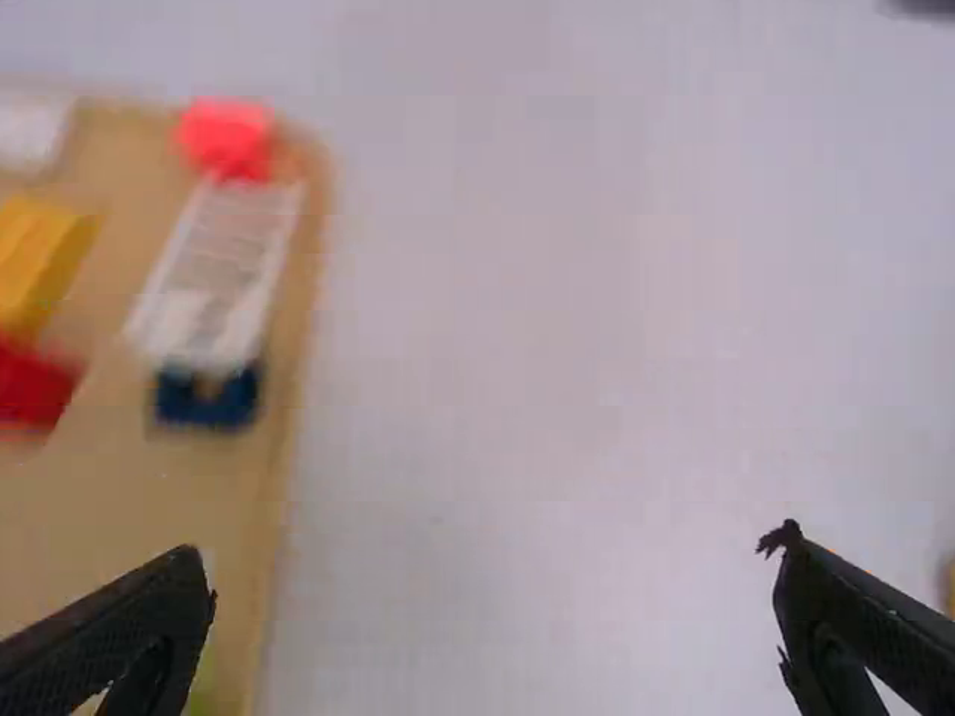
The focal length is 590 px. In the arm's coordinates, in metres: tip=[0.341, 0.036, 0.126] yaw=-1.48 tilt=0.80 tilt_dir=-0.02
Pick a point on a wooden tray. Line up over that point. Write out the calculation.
Wooden tray: pixel (279, 491)
Where the gripper would land: (451, 569)
Error right in the picture ≈ -0.074 m
Error up in the picture ≈ 0.031 m
Picture right, in the arm's axes = (cos(yaw), sin(yaw)) = (cos(-1.48), sin(-1.48)) = (0.091, -0.996)
Picture up, in the arm's axes = (-sin(yaw), cos(yaw)) = (0.996, 0.091)
Move = error right · picture right + error up · picture up = -0.074 · (0.091, -0.996) + 0.031 · (0.996, 0.091) = (0.024, 0.077) m
Target = tip + move = (0.341, 0.036) + (0.024, 0.077) = (0.365, 0.113) m
Length of the move = √(0.024² + 0.077²) = 0.081 m
Already lined up (within 0.02 m)? 0.081 ≥ 0.02, so no
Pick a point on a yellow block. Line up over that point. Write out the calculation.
Yellow block: pixel (41, 264)
Where the gripper would land: (451, 569)
Error right in the picture ≈ -0.170 m
Error up in the picture ≈ 0.116 m
Picture right, in the arm's axes = (cos(yaw), sin(yaw)) = (cos(-1.48), sin(-1.48)) = (0.091, -0.996)
Picture up, in the arm's axes = (-sin(yaw), cos(yaw)) = (0.996, 0.091)
Move = error right · picture right + error up · picture up = -0.170 · (0.091, -0.996) + 0.116 · (0.996, 0.091) = (0.100, 0.180) m
Target = tip + move = (0.341, 0.036) + (0.100, 0.180) = (0.441, 0.216) m
Length of the move = √(0.100² + 0.180²) = 0.206 m
Already lined up (within 0.02 m)? 0.206 ≥ 0.02, so no
